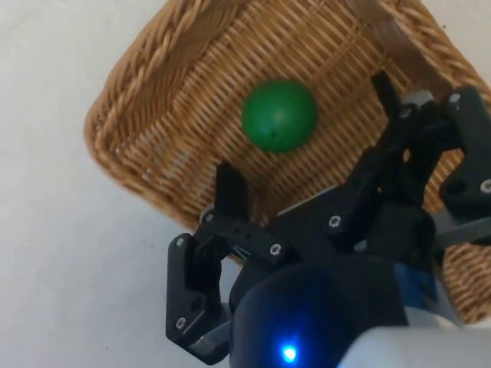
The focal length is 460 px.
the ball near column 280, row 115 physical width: 4.5 cm
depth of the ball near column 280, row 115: 26.1 cm
